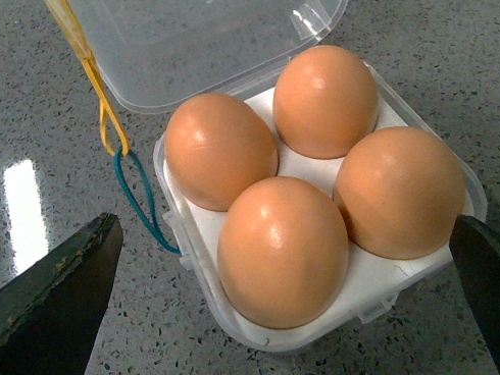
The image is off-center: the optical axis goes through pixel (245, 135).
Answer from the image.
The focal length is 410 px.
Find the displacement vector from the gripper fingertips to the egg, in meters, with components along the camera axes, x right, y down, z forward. (0.003, 0.008, 0.012)
